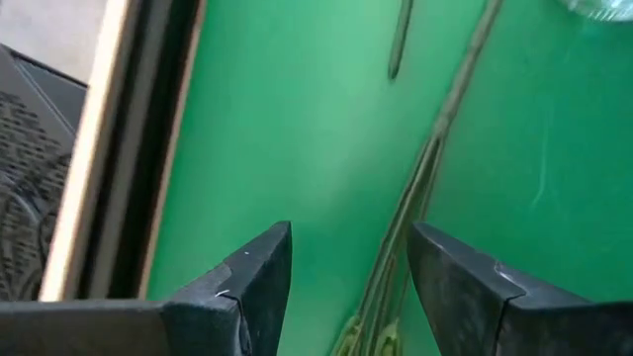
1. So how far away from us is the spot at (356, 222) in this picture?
0.122 m
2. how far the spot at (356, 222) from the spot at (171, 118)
0.088 m
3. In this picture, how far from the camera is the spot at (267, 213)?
0.127 m
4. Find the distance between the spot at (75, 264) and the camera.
0.114 m
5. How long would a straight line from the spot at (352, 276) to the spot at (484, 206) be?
0.055 m
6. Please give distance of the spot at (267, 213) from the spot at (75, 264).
0.071 m
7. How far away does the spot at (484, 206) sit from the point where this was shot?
0.117 m
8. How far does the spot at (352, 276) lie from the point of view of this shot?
0.120 m
